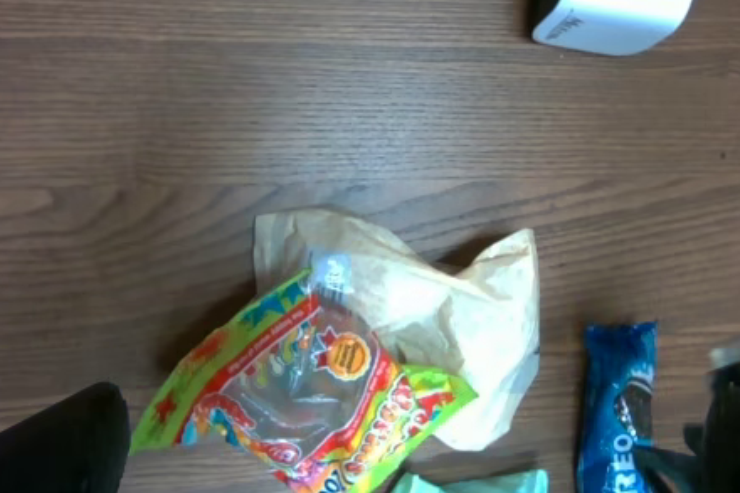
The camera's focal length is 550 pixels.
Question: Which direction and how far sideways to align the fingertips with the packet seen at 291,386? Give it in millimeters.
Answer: left 62 mm

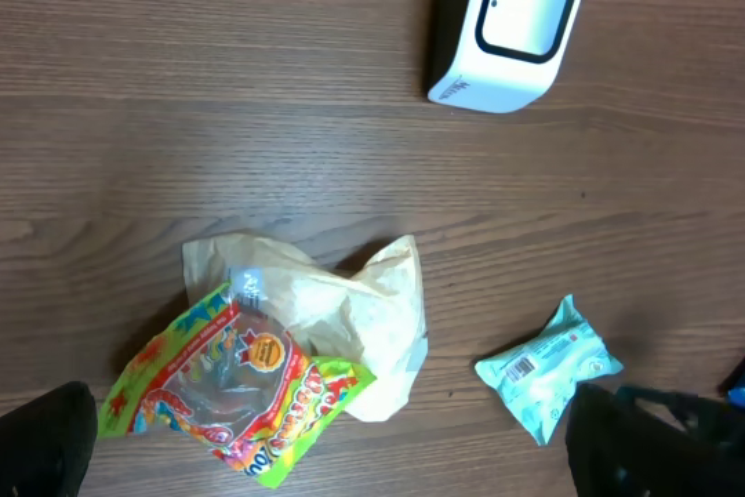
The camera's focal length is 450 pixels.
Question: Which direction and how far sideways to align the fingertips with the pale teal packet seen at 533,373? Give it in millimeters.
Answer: right 187 mm

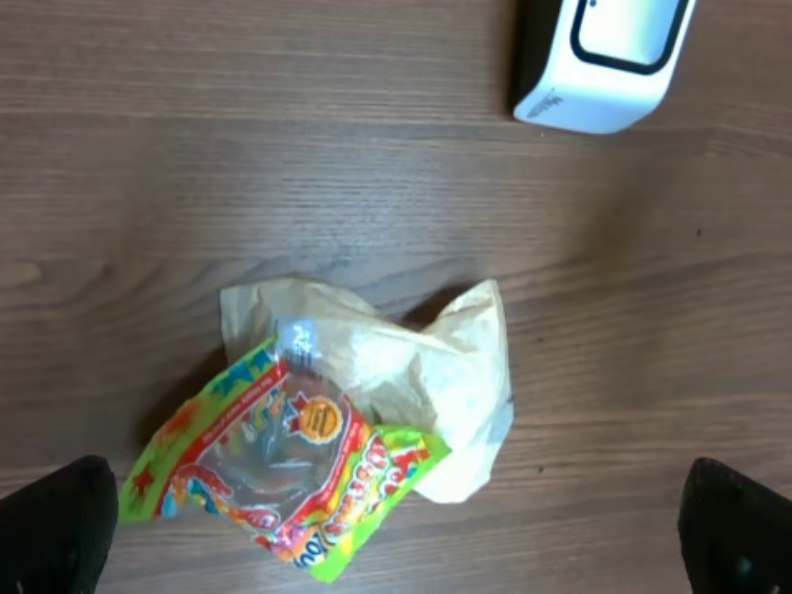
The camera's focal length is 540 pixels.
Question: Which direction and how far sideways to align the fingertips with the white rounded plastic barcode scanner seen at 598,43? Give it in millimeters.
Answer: right 127 mm

